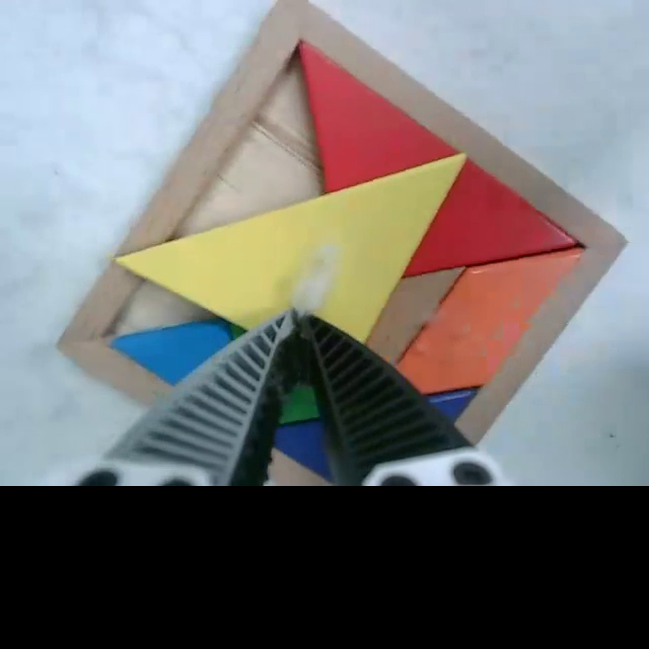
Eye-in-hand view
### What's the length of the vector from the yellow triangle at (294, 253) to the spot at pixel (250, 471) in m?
0.055 m

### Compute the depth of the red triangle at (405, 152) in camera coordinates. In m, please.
0.121 m

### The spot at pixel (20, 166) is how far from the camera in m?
0.125 m

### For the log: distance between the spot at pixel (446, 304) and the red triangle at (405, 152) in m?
0.043 m

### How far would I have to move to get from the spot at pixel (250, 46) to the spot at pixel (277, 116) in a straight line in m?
0.019 m

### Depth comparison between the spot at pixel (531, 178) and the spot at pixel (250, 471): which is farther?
The spot at pixel (531, 178)

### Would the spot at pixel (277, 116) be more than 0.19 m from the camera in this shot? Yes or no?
No

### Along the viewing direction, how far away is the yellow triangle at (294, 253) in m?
0.125 m

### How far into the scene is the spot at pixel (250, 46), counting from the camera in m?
0.119 m

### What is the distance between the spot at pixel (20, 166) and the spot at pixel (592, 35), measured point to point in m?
0.156 m

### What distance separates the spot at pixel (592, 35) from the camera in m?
0.121 m

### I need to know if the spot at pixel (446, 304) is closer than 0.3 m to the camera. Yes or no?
Yes

